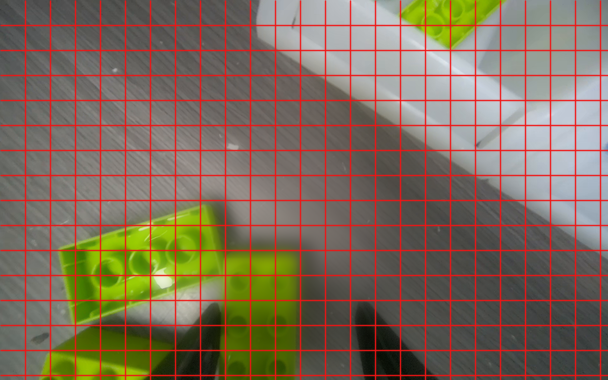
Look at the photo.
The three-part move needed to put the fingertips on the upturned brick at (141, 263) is 68 mm to the left, 16 mm up and 13 mm forward.
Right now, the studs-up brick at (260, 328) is 14 mm from the gripper tips.
